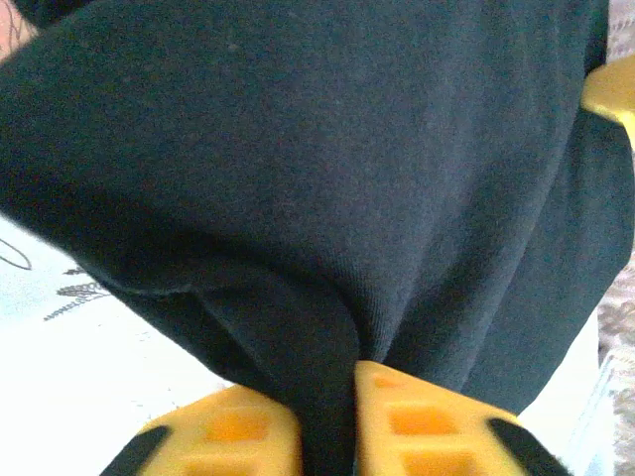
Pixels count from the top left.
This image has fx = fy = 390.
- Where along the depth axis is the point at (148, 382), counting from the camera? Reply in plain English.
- Relative to the camera, the point at (148, 382) sits at a depth of 5 in.
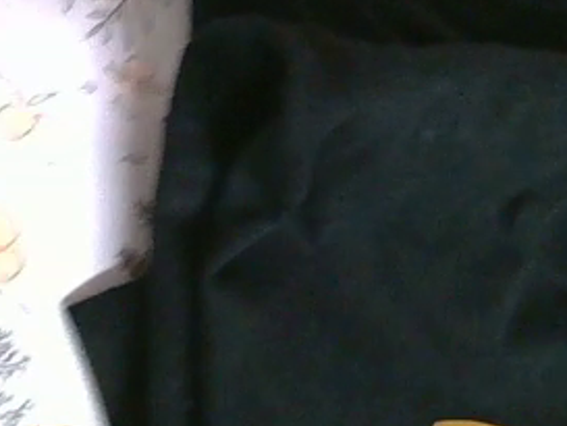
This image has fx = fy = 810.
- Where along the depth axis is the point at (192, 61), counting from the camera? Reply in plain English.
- Relative to the camera, the point at (192, 61) sits at a depth of 7 in.
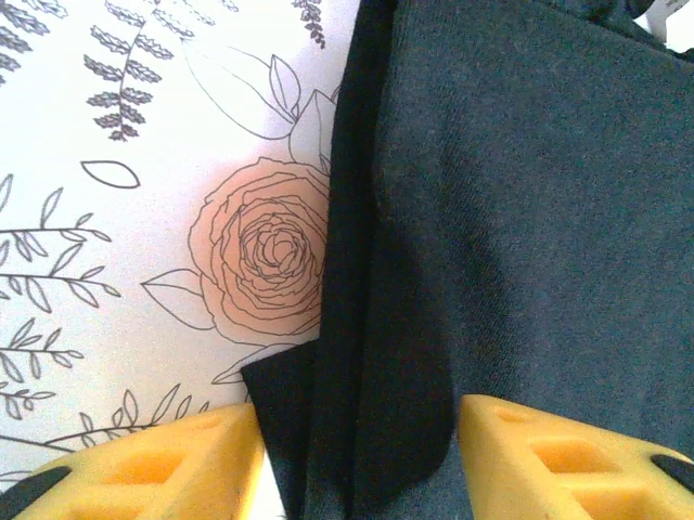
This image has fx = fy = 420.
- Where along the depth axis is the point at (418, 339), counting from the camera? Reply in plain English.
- Relative to the camera, the point at (418, 339) sits at a depth of 4 in.
